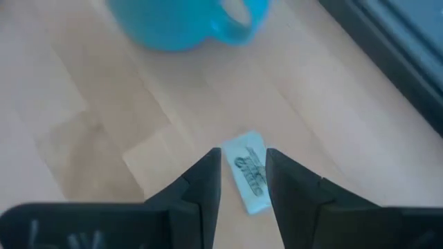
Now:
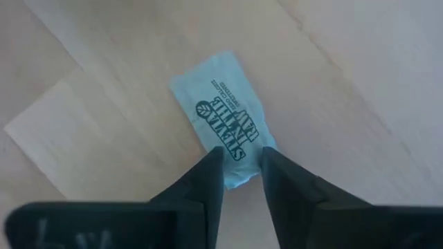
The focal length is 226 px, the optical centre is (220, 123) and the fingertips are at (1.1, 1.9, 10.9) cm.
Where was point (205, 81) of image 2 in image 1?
[242, 146]
